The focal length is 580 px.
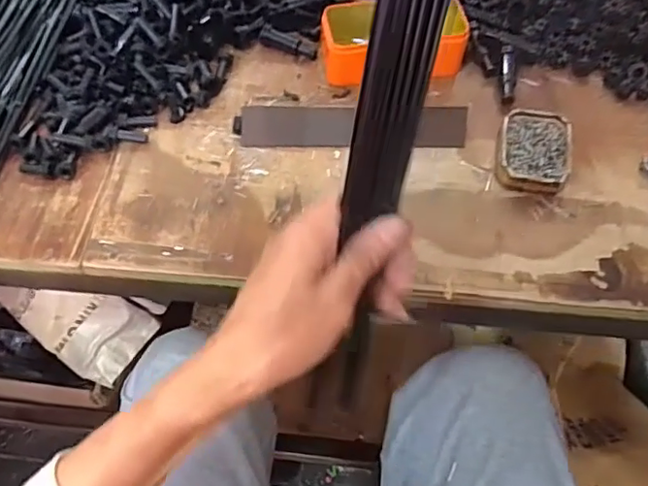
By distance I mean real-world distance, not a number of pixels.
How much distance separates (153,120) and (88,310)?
0.429 m

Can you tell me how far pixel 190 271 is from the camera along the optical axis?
501 mm

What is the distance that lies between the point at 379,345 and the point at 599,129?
0.590 m

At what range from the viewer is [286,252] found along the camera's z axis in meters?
0.286

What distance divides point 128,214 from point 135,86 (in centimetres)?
15.0

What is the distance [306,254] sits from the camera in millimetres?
284

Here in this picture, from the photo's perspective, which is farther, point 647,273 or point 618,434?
point 618,434

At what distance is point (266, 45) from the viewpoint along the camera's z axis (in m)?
0.669

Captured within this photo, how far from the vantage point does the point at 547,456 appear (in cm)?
51.7

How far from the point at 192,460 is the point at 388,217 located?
0.277m

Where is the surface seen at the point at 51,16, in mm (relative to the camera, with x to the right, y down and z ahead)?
(-310, -257, 641)

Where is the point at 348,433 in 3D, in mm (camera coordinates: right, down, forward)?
(44, 363, 1088)

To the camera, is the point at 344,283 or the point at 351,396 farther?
the point at 351,396

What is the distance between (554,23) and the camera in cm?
65.0

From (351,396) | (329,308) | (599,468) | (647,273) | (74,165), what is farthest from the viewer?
(351,396)

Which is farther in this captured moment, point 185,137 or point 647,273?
point 185,137

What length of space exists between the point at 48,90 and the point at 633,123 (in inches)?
23.31

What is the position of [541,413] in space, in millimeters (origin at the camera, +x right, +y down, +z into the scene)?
(192, 154, 533)

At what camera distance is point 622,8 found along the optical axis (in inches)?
25.65

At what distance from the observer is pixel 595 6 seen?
656 mm

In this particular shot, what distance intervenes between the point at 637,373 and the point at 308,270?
1105 mm

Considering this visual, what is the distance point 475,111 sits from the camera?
2.018ft

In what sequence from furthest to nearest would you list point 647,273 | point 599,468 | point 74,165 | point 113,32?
point 599,468, point 113,32, point 74,165, point 647,273
